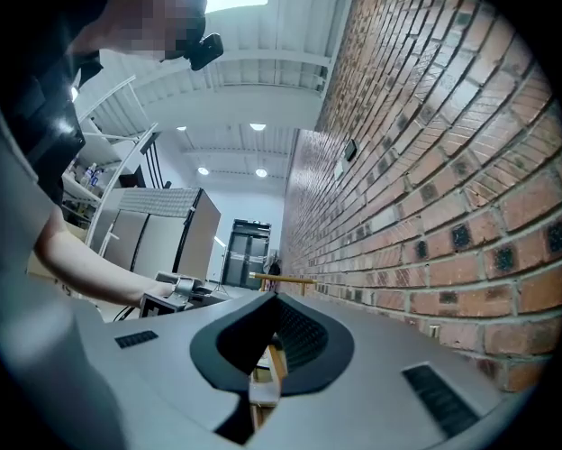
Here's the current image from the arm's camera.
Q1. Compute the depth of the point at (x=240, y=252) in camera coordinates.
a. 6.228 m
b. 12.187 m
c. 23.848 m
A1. a.

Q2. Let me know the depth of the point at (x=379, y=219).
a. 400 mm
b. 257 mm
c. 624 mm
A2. a.

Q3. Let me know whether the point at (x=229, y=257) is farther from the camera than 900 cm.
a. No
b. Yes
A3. a.

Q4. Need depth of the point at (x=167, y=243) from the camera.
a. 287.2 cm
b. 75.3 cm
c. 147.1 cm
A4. c.

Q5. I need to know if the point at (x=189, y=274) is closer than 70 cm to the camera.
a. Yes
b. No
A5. b.

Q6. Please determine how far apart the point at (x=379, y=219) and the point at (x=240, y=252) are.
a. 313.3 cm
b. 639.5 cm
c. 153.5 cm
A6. b.

